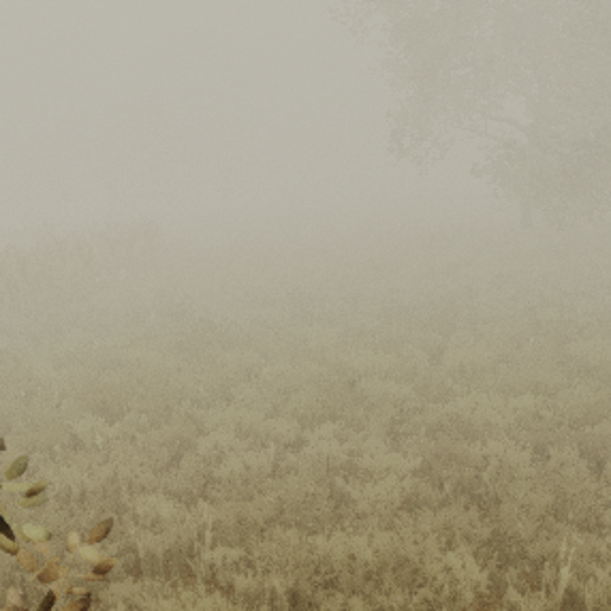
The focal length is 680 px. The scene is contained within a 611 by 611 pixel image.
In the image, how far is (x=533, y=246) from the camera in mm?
25725

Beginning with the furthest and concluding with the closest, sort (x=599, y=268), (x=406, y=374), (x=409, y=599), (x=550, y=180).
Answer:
1. (x=550, y=180)
2. (x=599, y=268)
3. (x=406, y=374)
4. (x=409, y=599)

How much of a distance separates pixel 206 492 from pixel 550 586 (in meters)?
3.47

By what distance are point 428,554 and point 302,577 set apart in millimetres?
982

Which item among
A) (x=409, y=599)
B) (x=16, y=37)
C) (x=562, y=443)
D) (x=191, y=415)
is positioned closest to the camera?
(x=409, y=599)

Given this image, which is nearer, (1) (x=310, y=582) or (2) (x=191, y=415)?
(1) (x=310, y=582)

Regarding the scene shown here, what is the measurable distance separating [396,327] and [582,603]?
301 inches

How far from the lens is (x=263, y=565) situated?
548 cm

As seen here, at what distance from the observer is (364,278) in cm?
1985

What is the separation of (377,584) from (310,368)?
5.20m

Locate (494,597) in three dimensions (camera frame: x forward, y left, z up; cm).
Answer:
(578, -145, -236)

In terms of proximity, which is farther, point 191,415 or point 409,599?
point 191,415

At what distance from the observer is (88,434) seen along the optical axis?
26.4 feet

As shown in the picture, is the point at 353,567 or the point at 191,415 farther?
the point at 191,415

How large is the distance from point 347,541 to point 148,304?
39.3 ft

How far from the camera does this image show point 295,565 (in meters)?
5.51

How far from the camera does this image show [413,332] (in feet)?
42.7

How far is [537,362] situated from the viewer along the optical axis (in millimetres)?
10986

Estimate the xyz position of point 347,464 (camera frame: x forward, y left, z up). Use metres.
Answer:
(7.73, -0.40, -1.78)

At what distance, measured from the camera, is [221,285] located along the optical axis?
1981 cm

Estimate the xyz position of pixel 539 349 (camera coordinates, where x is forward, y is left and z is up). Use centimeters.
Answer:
(1151, -346, -72)

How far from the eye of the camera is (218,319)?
14.2 meters
